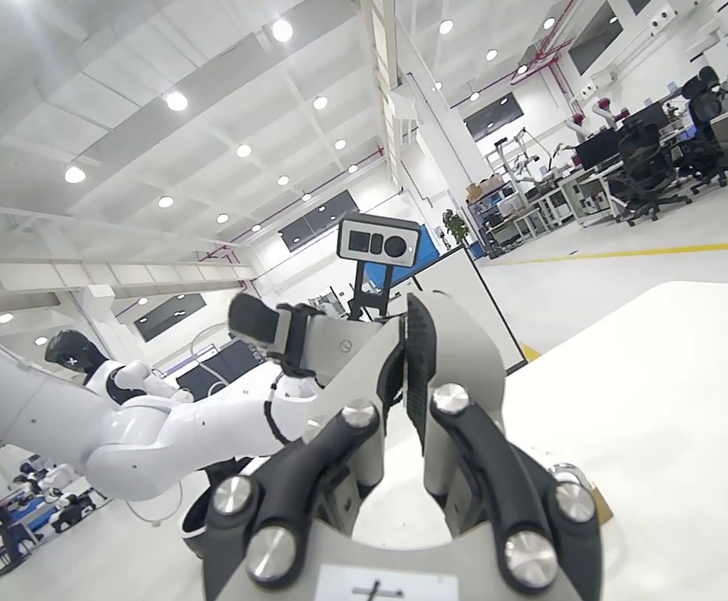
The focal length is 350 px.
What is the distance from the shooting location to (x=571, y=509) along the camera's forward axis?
0.066m

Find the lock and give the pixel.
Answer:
[601,505]

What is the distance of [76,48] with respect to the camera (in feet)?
9.598

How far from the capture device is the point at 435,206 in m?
6.654

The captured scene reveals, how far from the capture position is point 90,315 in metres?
5.553

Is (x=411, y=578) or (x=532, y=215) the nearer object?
(x=411, y=578)

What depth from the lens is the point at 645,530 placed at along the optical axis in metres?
0.224

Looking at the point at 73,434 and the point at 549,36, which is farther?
the point at 549,36

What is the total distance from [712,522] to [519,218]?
663.4 cm

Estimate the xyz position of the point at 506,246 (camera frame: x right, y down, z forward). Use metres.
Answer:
(2.711, -1.039, 6.364)

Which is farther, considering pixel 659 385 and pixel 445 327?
pixel 659 385

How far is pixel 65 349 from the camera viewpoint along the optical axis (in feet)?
5.595

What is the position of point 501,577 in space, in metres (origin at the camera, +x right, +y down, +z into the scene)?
(0.025, 0.050, 0.057)

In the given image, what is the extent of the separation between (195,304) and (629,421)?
288.23 inches

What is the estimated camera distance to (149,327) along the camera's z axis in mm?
6580

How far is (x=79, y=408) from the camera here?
1.539 ft

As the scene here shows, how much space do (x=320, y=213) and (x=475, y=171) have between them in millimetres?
2997

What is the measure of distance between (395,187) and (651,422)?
23.229ft
